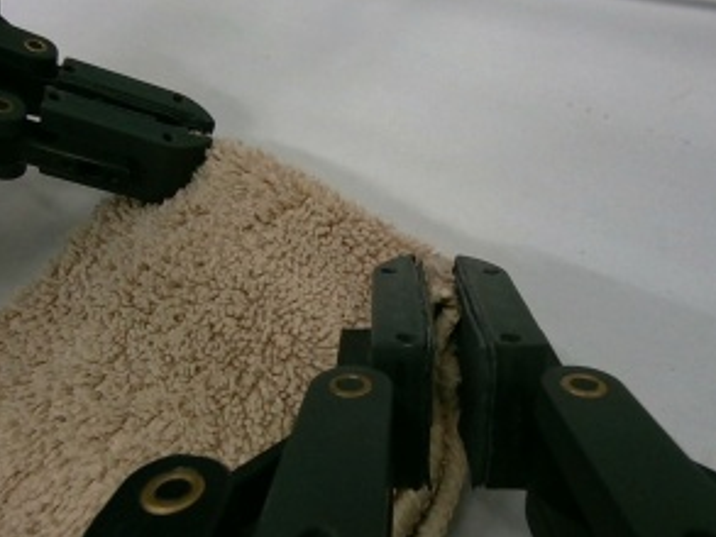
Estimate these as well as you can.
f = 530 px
Q: What depth would a depth sensor at the camera report for the towel at 179,386, in cm? Roughly is fine. Return JSON.
A: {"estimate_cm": 10}
Q: What distance separates point 617,169 from the camera, in cm? Roughly is fine. Return JSON.
A: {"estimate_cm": 12}
Q: Distance from camera: which is greater, point 142,347 or point 499,350? Return JSON.
A: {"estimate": "point 142,347"}
Q: What's the distance to point 680,201 from the camera position, in cm? Roughly is fine. Return JSON.
A: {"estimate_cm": 11}
Q: Is point 338,167 nearer than 20 cm to the camera or not? Return JSON.
A: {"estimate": true}
Q: What's the range from the camera to point 120,186, in cm? Roughly is fine. Return JSON.
A: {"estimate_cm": 14}
